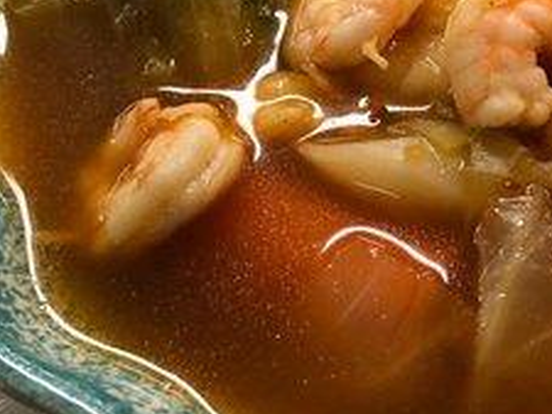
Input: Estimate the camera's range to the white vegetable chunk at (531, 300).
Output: Approx. 350 mm.
